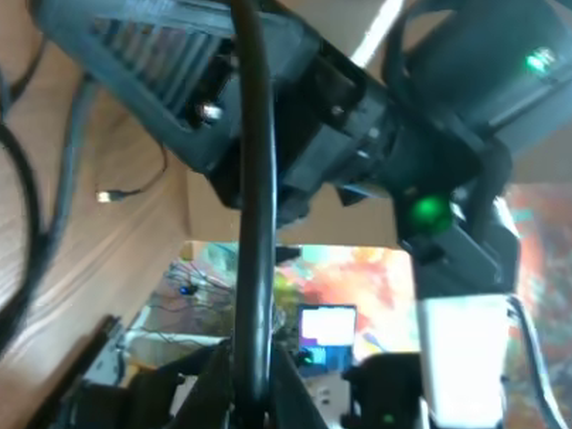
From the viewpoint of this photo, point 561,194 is 2.51 m away.
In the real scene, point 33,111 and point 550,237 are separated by 2.75 m, point to point.
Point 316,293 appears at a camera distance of 2.96 m.
